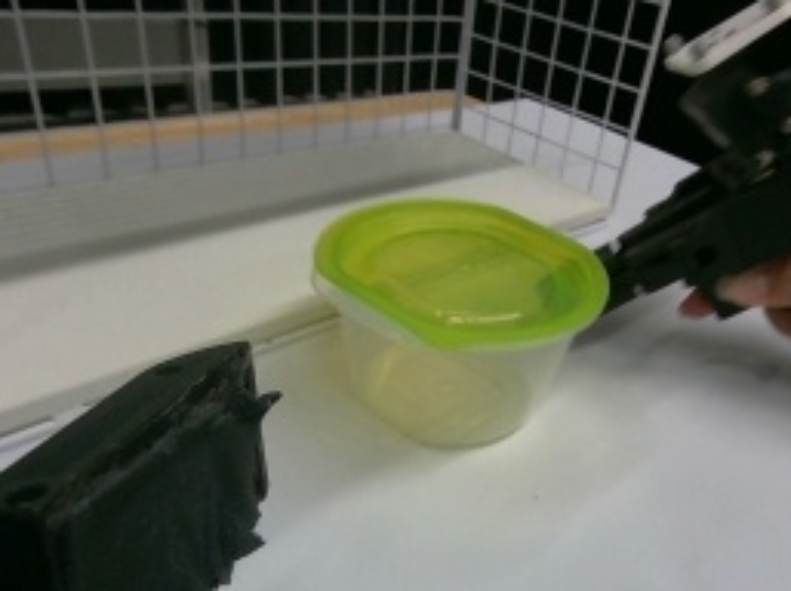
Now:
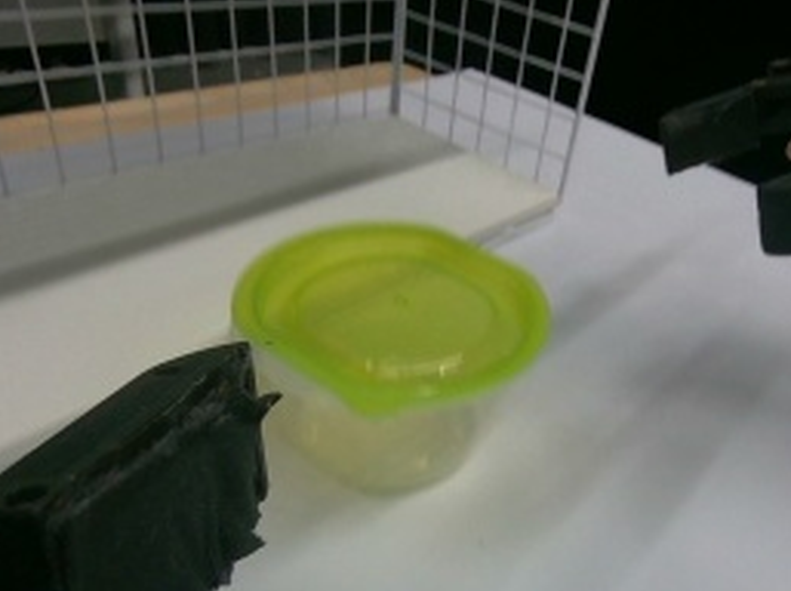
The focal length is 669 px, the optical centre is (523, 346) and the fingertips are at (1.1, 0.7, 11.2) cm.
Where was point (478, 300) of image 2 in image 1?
[538, 267]
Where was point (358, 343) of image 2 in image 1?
[428, 295]
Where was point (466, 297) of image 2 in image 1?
[527, 265]
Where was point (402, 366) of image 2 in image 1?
[468, 317]
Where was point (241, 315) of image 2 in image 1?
[323, 265]
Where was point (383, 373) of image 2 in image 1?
[450, 320]
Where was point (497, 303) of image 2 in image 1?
[555, 270]
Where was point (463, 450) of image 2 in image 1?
[520, 416]
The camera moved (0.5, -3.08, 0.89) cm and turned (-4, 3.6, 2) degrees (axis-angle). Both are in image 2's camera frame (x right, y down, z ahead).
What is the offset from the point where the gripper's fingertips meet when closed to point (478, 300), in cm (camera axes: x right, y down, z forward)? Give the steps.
Match in image 1: (538, 267)
Lens distortion: small
Corrected for the turn = (538, 267) rotated by (4, -3.6, -2) degrees = (492, 219)
Disparity in y = 219 - 300 = -81 px
Pixels from centre = 219 - 346 = -127 px
Depth = (focal length * move down - pixels from centre * move ahead) / disparity = (669 * (-3.08) - (-127) * 0.89) / (-81) = (-2060.52 - (-113.03)) / (-81) = -1947.49 / (-81) = 24.0 cm
Right of the camera = (x - centre x) * depth / focal length = (478 - 523) * 24.0 / 669 = -1.6 cm
Down from the camera = (y - centre y) * depth / focal length = (300 - 346) * 24.0 / 669 = -1.7 cm
Offset = (right, down, depth) - fingertips = (-1.6, -1.7, 24.0) - (1.1, 0.7, 11.2) = (-2.7, -2.4, 12.8) cm
Would the fingertips close on that exact spot? no
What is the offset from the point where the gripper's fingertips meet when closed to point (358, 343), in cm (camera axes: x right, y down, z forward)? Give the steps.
Match in image 1: (428, 295)
Lens distortion: small
Corrected for the turn = (428, 295) rotated by (4, -3.6, -2) degrees = (381, 251)
Disparity in y = 251 - 343 = -92 px
Pixels from centre = 251 - 346 = -95 px
Depth = (focal length * move down - pixels from centre * move ahead) / disparity = (669 * (-3.08) - (-95) * 0.89) / (-92) = (-2060.52 - (-84.55)) / (-92) = -1975.97 / (-92) = 21.5 cm
Right of the camera = (x - centre x) * depth / focal length = (358 - 523) * 21.5 / 669 = -5.3 cm
Down from the camera = (y - centre y) * depth / focal length = (343 - 346) * 21.5 / 669 = -0.1 cm
Offset = (right, down, depth) - fingertips = (-5.3, -0.1, 21.5) - (1.1, 0.7, 11.2) = (-6.4, -0.8, 10.3) cm
Would the fingertips close on that exact spot? no
